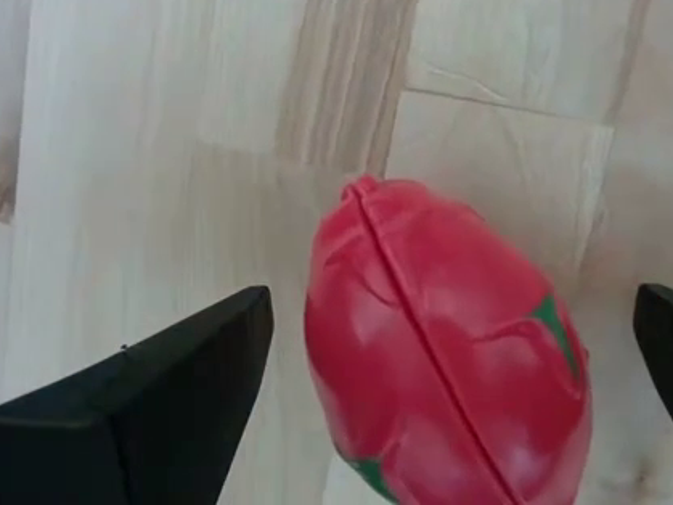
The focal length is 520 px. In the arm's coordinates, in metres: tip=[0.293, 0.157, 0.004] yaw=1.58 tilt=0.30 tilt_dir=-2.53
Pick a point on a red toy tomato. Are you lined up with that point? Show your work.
Red toy tomato: at (448, 354)
Where the gripper would land: (451, 306)
Error right in the picture ≈ 0.002 m
Error up in the picture ≈ 0.002 m
Picture right, in the arm's axes = (cos(yaw), sin(yaw)) = (cos(1.58), sin(1.58)) = (-0.009, 1.000)
Picture up, in the arm's axes = (-sin(yaw), cos(yaw)) = (-1.000, -0.009)
Move = error right * picture right + error up * picture up = 0.002 * (-0.009, 1.000) + 0.002 * (-1.000, -0.009) = (-0.002, 0.002) m
Goal = tip + move = (0.293, 0.157) + (-0.002, 0.002) = (0.291, 0.159) m
Distance to move = sqrt((-0.002)^2 + 0.002^2) = 0.003 m
Lined up (within 0.02 m)? 0.003 < 0.02, so yes
